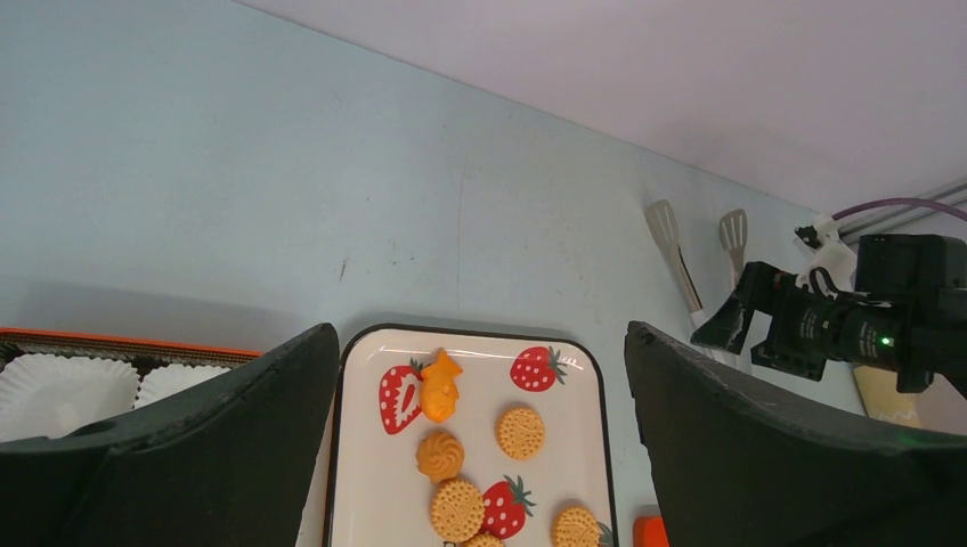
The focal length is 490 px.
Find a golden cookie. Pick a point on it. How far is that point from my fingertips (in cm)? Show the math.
Where the fingertips would meet: pixel (480, 333), depth: about 14.9 cm
Golden cookie: pixel (457, 500), depth: about 41.0 cm
Forward = object depth - fingertip depth = 41.0 - 14.9 = 26.1 cm
Right of the fingertips: about -2.2 cm
Down from the fingertips: about 17.2 cm
Distance = sqrt(forward^2 + right^2 + down^2) = sqrt(26.1^2 + (-2.2)^2 + 17.2^2) = 31.3 cm
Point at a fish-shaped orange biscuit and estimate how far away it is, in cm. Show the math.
Position in the image: (438, 393)
Opposite edges: (435, 420), (445, 350)
Size in pixels = sqrt((445 - 435)^2 + (420 - 350)^2) = 71 px
Real size: about 6.3 cm
Distance = focal length * real size / size in pixels = 490 * 6.3 / 71 = 43.5 cm
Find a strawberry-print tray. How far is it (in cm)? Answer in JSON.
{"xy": [538, 373], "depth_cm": 49.3}
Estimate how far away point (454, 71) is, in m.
0.57
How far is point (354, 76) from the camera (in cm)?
52.9
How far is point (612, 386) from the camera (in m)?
0.53
